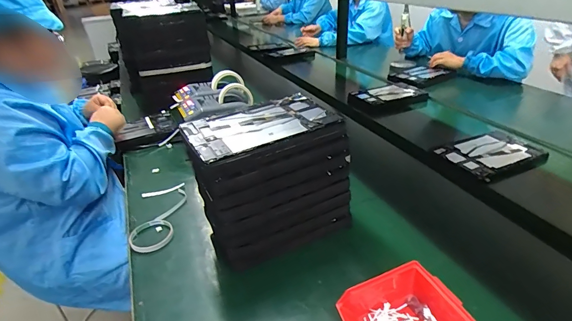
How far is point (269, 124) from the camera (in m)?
0.567
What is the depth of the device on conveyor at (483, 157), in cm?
84.7
